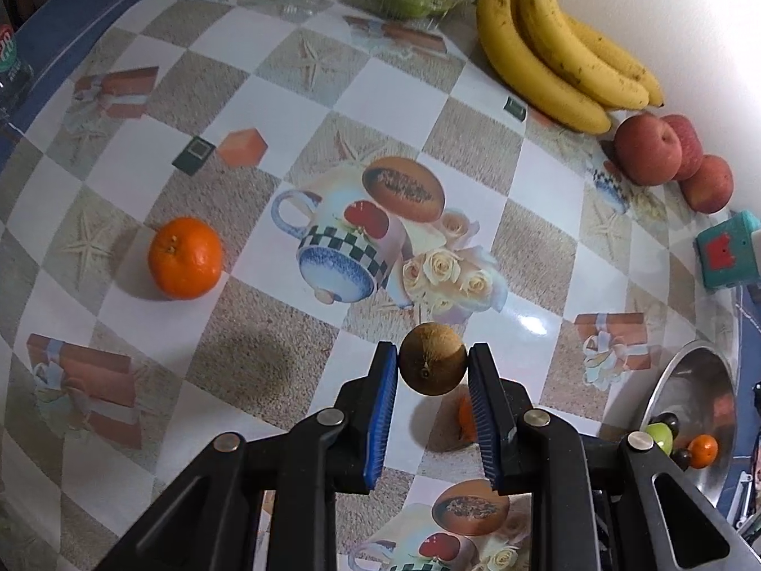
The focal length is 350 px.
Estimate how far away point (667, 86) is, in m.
0.311
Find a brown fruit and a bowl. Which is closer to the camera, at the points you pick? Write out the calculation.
Brown fruit: at (433, 353), depth ≈ 11.3 cm
Bowl: at (693, 389), depth ≈ 26.2 cm
Depths: 11.3 < 26.2
Answer: brown fruit
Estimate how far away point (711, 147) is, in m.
0.344
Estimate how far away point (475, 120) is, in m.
0.241
